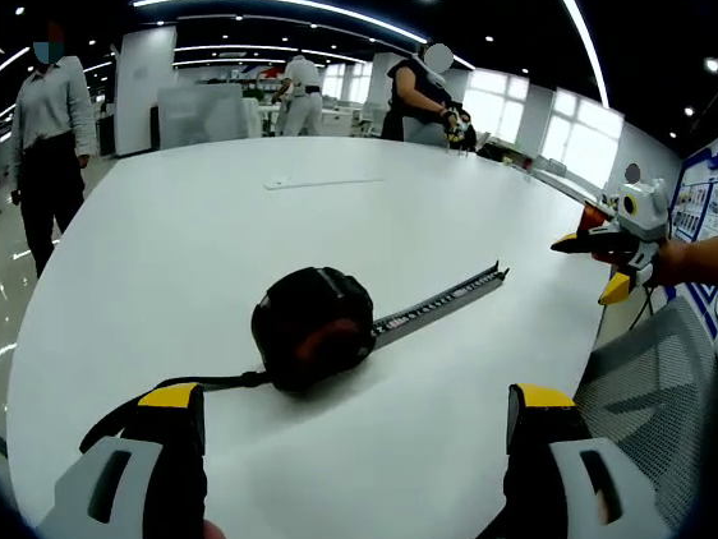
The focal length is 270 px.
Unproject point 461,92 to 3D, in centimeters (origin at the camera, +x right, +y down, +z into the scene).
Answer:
(244.9, -425.9, 516.2)

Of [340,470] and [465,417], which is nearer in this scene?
[340,470]

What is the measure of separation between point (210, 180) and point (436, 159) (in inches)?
37.61

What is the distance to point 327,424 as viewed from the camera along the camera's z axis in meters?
0.171

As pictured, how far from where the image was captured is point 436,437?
6.71 inches

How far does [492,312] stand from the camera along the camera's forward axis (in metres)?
0.302

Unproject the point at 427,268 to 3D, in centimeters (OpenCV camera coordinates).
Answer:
(9.2, -0.1, 35.7)

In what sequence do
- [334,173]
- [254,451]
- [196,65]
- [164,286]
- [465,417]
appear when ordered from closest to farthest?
[254,451] → [465,417] → [164,286] → [334,173] → [196,65]

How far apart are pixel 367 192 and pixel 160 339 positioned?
1.581 ft

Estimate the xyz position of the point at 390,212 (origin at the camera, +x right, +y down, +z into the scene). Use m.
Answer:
(0.058, -0.106, 0.497)

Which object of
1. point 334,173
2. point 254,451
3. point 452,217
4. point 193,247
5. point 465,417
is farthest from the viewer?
point 334,173

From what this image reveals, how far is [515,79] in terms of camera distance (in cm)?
409.6

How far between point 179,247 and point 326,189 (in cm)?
32.4

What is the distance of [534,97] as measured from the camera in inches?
156.25

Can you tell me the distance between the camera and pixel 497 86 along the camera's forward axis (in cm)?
447.6

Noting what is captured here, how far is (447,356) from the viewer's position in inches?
9.40

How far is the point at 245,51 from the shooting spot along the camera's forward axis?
4419mm

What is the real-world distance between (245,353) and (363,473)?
0.440 ft

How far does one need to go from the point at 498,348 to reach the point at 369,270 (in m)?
0.179

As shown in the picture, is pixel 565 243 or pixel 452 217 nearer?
pixel 565 243

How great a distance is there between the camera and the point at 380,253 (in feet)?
1.217

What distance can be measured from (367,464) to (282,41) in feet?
23.100

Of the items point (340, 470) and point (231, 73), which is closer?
point (340, 470)
